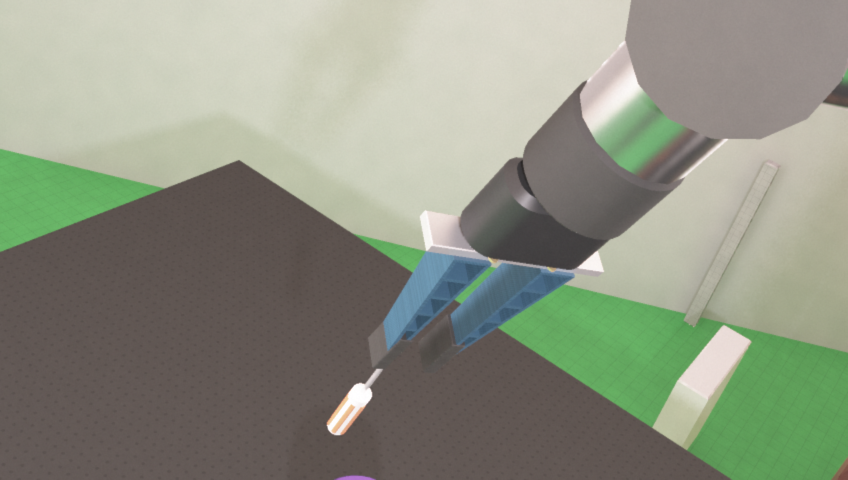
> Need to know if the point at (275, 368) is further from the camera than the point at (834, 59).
yes
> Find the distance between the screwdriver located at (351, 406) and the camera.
579 millimeters
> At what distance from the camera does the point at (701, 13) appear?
310 millimeters
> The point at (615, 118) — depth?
361 millimeters
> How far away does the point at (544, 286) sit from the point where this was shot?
479 millimeters
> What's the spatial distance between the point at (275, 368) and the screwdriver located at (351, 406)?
487 millimeters
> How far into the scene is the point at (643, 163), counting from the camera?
365 millimeters
